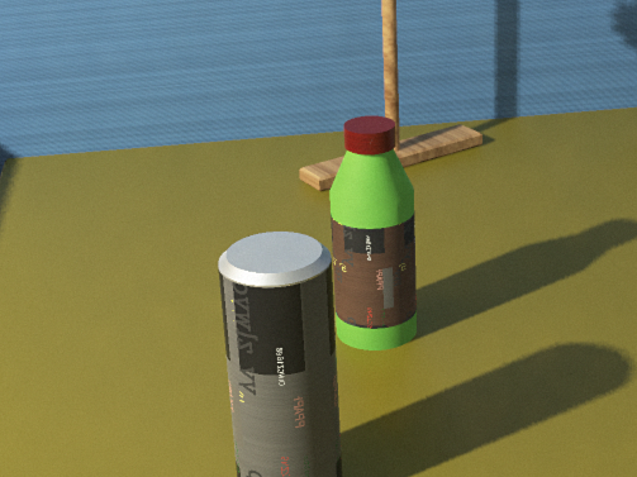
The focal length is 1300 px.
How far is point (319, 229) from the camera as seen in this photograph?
94.8cm

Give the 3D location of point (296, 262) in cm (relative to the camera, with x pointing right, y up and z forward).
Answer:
(-1.0, -1.1, 59.7)

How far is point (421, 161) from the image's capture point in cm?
105.3

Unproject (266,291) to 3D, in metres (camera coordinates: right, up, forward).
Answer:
(-0.023, -0.024, 0.588)

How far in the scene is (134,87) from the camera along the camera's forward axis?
109.5 cm

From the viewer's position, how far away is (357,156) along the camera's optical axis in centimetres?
74.8

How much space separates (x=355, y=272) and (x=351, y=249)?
1.5 cm

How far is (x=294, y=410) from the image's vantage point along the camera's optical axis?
2.018 ft

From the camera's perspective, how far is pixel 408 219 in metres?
0.76

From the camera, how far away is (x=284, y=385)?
1.997ft

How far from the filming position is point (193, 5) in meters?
1.07

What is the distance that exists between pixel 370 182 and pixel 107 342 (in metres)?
0.20

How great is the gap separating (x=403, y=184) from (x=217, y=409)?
167 mm
